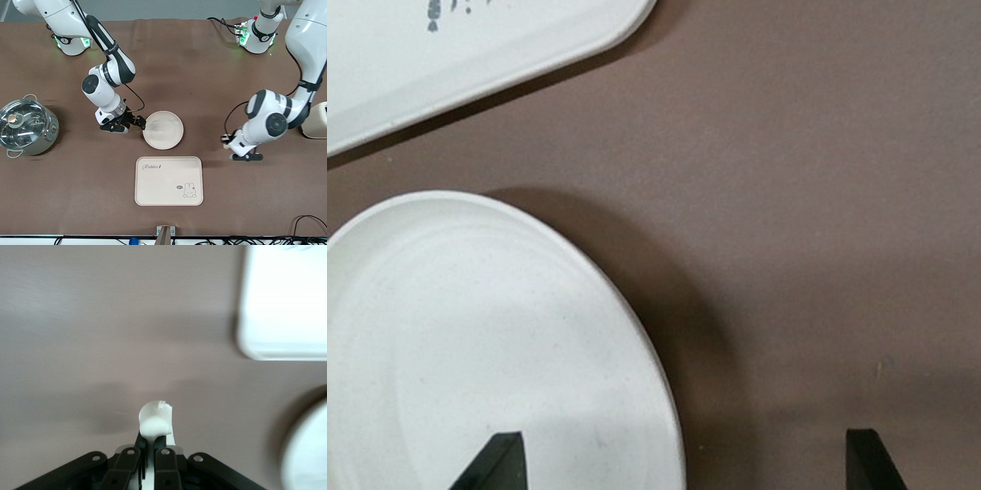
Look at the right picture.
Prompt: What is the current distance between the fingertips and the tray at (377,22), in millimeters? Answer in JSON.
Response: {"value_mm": 225}

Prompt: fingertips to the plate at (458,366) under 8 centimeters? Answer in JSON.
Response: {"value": false}

